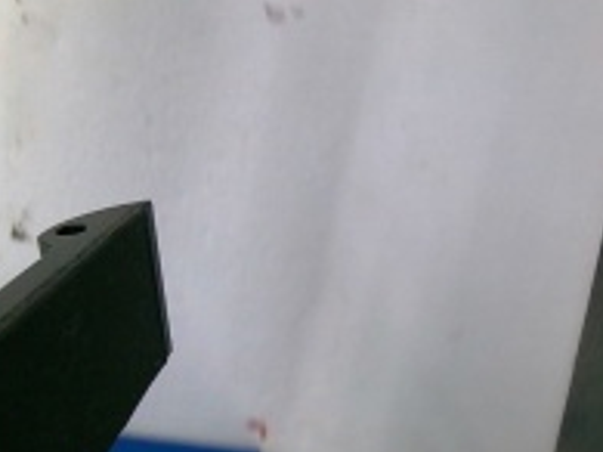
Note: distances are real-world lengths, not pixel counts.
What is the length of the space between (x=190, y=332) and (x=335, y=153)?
0.340 feet

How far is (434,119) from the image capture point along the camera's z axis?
0.951 ft

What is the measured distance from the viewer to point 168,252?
0.307 meters

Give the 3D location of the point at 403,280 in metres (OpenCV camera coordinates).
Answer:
(0.047, 0.025, 0.304)

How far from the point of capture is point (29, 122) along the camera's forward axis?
30.1 cm

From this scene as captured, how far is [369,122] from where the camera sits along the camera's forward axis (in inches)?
11.49

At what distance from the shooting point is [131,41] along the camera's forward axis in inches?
11.48

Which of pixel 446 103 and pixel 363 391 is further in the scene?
pixel 363 391

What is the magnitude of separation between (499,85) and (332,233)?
3.91 inches

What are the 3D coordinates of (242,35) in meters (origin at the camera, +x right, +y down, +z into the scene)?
(-0.023, -0.080, 0.288)

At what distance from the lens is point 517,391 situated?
310mm

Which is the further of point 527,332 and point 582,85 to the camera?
point 527,332

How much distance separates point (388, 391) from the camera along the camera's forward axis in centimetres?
31.3

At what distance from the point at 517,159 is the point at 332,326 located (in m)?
0.114

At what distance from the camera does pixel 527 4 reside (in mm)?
278

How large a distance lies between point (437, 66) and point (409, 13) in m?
0.025

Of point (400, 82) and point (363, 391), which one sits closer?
point (400, 82)

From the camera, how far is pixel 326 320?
30.9 centimetres

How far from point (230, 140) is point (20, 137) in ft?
0.284

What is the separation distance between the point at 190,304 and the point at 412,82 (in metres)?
0.139

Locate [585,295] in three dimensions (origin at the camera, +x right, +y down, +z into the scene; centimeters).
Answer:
(13.5, 3.3, 30.1)
